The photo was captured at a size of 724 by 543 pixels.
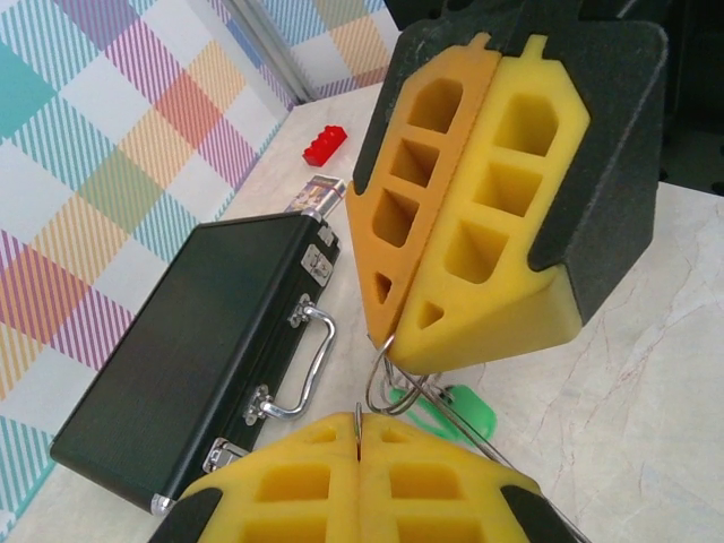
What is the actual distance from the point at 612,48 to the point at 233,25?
84.0 centimetres

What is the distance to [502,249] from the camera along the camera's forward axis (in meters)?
0.081

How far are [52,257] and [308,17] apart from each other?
0.549 meters

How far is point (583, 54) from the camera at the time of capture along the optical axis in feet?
0.230

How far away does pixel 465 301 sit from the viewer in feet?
0.263

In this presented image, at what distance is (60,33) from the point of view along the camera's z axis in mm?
557

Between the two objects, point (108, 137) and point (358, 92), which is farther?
point (358, 92)

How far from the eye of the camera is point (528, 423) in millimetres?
288

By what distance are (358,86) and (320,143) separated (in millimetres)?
263

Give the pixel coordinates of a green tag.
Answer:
(464,413)

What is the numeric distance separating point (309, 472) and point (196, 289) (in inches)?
16.98

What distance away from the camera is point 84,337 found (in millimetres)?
579

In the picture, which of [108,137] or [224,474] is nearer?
[224,474]

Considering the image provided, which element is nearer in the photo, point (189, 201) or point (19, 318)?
point (19, 318)

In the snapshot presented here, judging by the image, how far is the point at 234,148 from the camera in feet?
2.517

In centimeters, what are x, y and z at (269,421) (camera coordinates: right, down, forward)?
(-7.6, 13.2, 39.4)

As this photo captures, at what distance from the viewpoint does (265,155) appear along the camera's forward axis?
0.750 m

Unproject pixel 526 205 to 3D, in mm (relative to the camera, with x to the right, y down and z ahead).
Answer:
(31, -12, 81)
